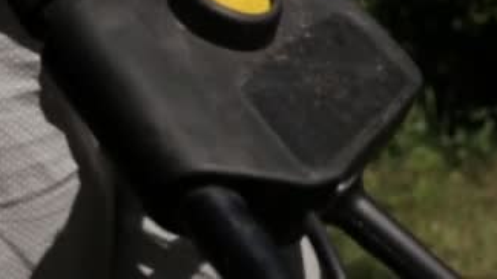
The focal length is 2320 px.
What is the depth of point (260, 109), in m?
0.99
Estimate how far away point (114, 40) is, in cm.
97.3
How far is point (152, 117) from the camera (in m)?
0.95
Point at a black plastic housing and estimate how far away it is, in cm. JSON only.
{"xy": [227, 92], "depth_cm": 98.4}
